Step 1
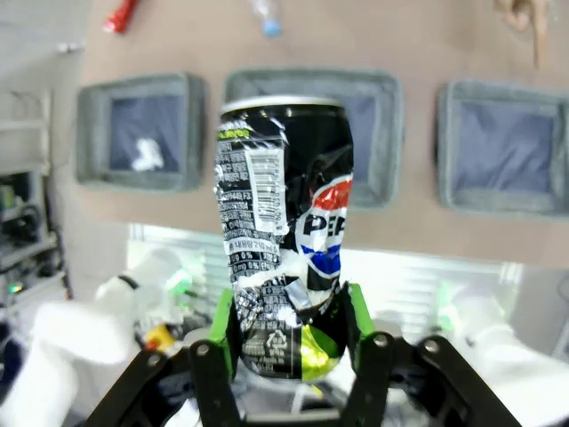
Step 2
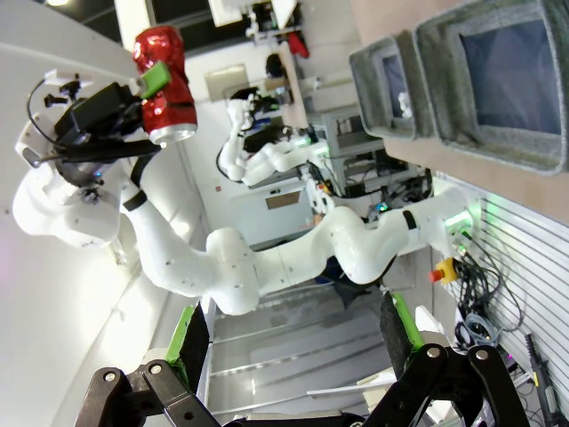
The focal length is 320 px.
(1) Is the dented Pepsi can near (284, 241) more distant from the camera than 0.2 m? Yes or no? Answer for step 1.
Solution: No.
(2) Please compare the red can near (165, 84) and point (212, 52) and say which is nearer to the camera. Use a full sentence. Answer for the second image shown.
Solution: Of the red can near (165, 84) and point (212, 52), nearest the camera position is the red can near (165, 84).
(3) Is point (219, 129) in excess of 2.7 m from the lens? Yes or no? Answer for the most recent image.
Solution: Yes.
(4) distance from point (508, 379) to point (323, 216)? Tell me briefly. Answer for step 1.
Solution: Straight-line distance, point (508, 379) to point (323, 216): 0.50 m.
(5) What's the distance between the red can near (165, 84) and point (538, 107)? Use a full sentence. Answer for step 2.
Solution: Measured in 3D, the distance from the red can near (165, 84) to point (538, 107) is 0.47 m.
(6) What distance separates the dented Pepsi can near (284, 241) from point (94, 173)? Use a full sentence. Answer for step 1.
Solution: The distance separating the dented Pepsi can near (284, 241) and point (94, 173) is roughly 0.69 m.
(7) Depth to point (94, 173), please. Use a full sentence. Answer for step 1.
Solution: The distance from the camera to point (94, 173) is 0.65 m.
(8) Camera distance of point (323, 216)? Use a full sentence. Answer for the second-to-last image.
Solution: By my estimate, point (323, 216) is 0.12 m from the camera.
